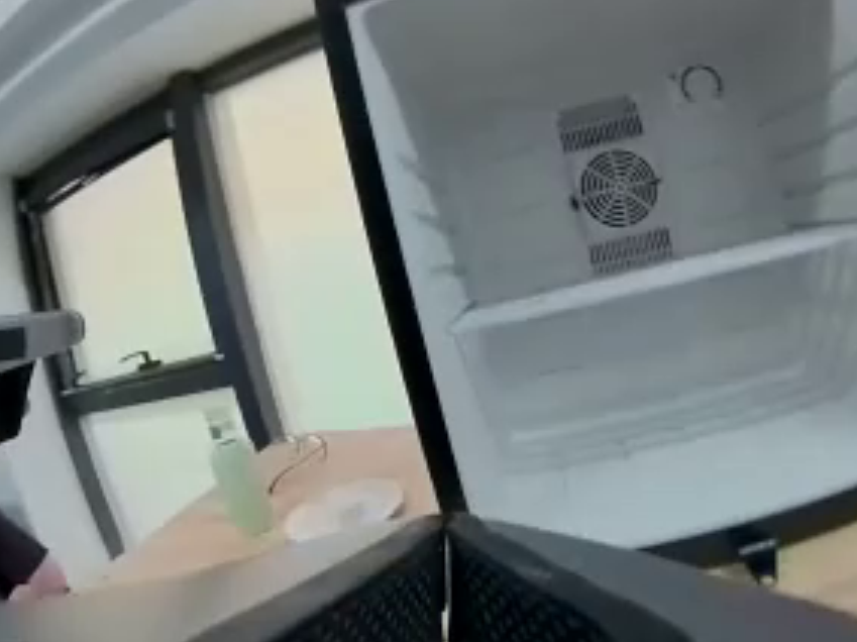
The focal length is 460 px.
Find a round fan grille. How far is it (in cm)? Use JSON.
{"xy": [619, 186], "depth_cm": 46.0}
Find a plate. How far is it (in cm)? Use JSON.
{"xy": [364, 504], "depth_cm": 53.1}
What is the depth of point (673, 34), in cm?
40.6
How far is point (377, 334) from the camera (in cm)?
120.2
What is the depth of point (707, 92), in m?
0.437
